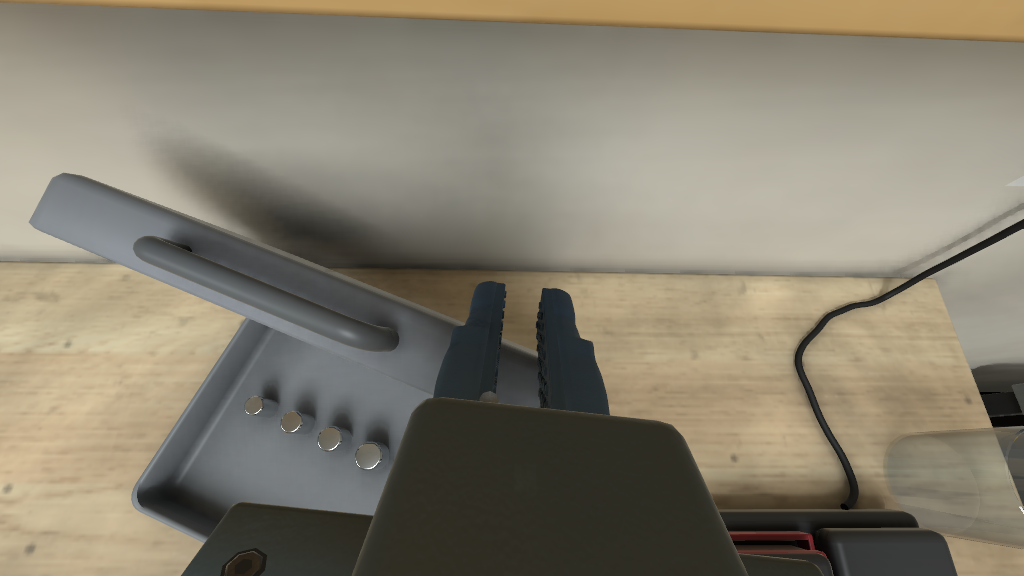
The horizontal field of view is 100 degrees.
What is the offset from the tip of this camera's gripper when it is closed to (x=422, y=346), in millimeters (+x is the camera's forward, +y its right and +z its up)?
(10, -41, -18)

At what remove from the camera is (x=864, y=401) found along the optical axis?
0.410 m

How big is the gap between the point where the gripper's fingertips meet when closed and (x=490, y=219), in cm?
19.6

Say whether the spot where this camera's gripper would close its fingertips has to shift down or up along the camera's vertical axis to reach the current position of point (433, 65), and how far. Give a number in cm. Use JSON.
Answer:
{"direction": "up", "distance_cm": 11.7}

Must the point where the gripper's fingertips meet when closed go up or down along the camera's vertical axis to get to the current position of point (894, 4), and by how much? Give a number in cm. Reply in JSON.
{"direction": "up", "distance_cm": 5.0}

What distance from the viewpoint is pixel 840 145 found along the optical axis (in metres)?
0.269

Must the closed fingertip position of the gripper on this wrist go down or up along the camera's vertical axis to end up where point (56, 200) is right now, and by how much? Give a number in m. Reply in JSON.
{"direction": "up", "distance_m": 0.046}

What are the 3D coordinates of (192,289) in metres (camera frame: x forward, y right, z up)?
(0.187, -0.138, -0.001)

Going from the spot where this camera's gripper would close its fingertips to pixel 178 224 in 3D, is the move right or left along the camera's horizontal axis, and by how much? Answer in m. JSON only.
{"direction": "left", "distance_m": 0.152}

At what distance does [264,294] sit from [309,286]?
2.8 centimetres

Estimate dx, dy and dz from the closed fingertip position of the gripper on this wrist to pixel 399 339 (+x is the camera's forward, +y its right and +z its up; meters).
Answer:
(0.010, -0.050, -0.015)

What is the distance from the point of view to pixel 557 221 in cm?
35.6

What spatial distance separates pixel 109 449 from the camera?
36.8 cm

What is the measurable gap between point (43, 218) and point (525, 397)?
9.08 inches

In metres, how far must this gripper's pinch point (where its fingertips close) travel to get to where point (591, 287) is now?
0.284

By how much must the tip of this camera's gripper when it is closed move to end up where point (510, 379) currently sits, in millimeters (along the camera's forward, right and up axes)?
(6, -4, -30)

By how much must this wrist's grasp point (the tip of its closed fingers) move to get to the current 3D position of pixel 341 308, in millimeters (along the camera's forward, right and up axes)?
(14, -75, -2)

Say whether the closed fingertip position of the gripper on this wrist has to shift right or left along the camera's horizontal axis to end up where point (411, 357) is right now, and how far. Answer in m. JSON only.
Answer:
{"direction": "left", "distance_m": 0.045}

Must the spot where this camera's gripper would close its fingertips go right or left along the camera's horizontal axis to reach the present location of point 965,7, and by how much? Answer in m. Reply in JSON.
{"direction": "right", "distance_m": 0.067}
